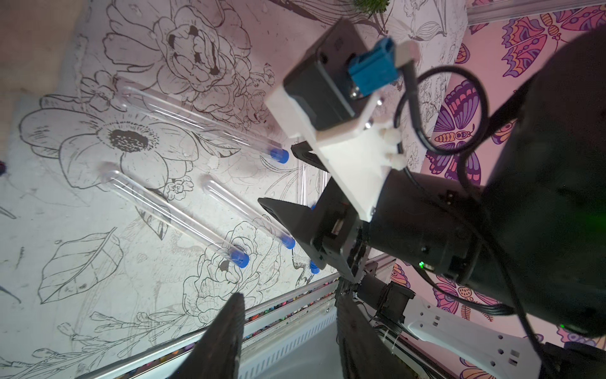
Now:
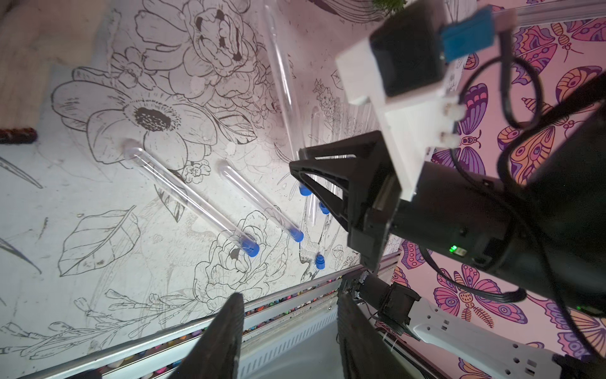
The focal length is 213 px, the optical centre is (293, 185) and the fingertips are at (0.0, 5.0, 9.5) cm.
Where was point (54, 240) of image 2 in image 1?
[32, 268]
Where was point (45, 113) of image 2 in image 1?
[13, 143]
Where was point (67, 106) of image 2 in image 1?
[37, 135]
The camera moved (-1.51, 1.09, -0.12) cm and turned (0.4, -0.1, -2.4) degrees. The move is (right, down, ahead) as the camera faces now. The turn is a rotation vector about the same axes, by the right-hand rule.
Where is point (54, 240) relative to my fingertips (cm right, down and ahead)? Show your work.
Same point in image 1: (32, 268)
Lens distortion: small
Without the rotation = (32, 268) rotated by (-0.4, 0.1, 2.4) degrees = (29, 259)
Shift in x = 29 - 54 = -25 px
Pixels from centre = 29 - 293 = -264 px
Depth = (focal length * move right - pixels from centre * move ahead) / shift = (213 * (-1.51) - (-264) * (-0.12)) / (-25) = (-321.63 - 31.68) / (-25) = -353.31 / (-25) = 14.1 cm
Right of the camera ≈ -15.9 cm
Down from the camera ≈ 3.4 cm
Offset = (right, down, depth) - fingertips = (-15.9, 3.4, 14.1) - (0.0, 5.0, 9.5) = (-15.9, -1.6, 4.6) cm
Between the fingers? no
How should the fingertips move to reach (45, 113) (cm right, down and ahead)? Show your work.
Same point in image 1: (13, 143)
Lens distortion: small
Without the rotation = (13, 143) rotated by (-0.4, 0.1, 2.4) degrees = (16, 133)
Shift in x = 16 - 45 = -29 px
Pixels from centre = 16 - 293 = -277 px
Depth = (focal length * move right - pixels from centre * move ahead) / shift = (213 * (-1.51) - (-277) * (-0.12)) / (-29) = (-321.63 - 33.24) / (-29) = -354.87 / (-29) = 12.2 cm
Right of the camera ≈ -14.3 cm
Down from the camera ≈ -3.9 cm
Offset = (right, down, depth) - fingertips = (-14.3, -3.9, 12.2) - (0.0, 5.0, 9.5) = (-14.3, -8.9, 2.7) cm
Between the fingers? no
